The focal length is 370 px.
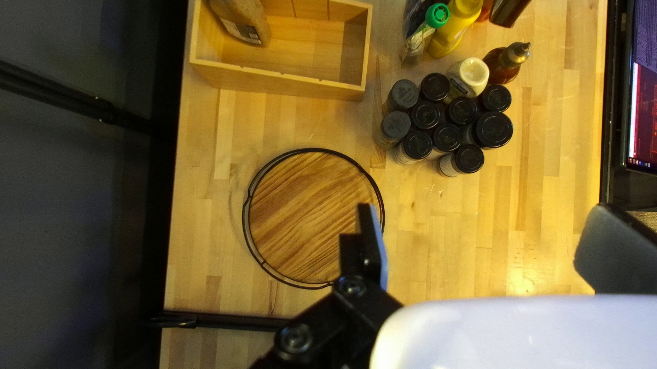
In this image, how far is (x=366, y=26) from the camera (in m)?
0.633

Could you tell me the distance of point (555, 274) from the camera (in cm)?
66.4

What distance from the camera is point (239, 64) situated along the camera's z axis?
0.676m

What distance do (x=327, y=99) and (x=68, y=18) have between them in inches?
17.97

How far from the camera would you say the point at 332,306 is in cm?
10.4

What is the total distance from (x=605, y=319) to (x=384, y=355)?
0.046 metres

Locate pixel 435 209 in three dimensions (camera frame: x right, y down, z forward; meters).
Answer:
(0.192, 0.046, 0.668)

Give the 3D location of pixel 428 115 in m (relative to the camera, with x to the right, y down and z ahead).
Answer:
(0.151, -0.105, 0.567)

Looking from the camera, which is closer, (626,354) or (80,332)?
(626,354)

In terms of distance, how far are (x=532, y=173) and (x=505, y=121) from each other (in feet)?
0.569

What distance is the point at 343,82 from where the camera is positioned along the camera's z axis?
67.1 centimetres

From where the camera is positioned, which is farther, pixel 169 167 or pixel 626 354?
pixel 169 167

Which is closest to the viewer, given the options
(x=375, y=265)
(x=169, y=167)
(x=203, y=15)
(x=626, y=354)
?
(x=626, y=354)

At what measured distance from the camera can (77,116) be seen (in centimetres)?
64.3

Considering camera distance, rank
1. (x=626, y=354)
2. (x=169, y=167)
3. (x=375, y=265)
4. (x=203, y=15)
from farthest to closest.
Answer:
(x=169, y=167), (x=203, y=15), (x=375, y=265), (x=626, y=354)

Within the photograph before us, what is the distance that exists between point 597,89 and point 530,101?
0.122 meters

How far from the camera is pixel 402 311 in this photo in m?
0.081

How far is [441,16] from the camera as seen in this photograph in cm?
52.4

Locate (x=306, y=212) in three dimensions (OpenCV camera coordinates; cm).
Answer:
(-3.9, 4.9, 64.6)

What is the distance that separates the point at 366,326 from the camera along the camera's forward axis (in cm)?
9.4

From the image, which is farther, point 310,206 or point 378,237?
point 310,206

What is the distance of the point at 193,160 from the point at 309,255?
275 mm

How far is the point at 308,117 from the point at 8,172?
0.455m
